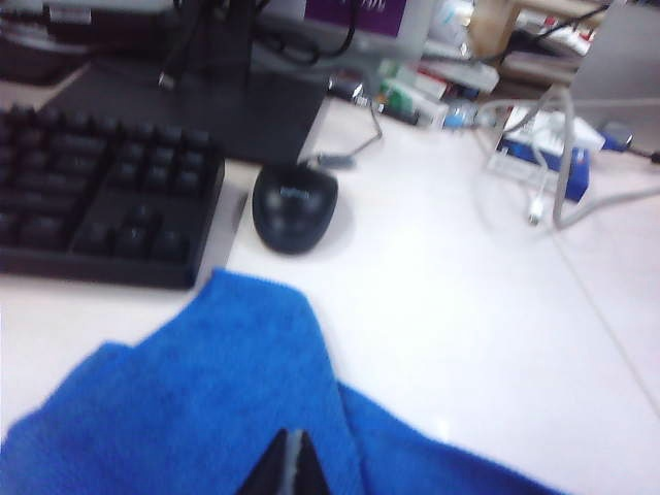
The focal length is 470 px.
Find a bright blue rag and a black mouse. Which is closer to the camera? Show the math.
Bright blue rag: pixel (172, 415), depth ~ 20.4 cm
Black mouse: pixel (294, 200), depth ~ 32.1 cm
Depths: 20.4 < 32.1
Closer to the camera: bright blue rag
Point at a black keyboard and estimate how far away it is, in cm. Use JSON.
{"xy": [108, 201], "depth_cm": 28.8}
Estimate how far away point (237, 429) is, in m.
0.206
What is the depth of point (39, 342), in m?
0.235
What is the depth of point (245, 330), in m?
0.253
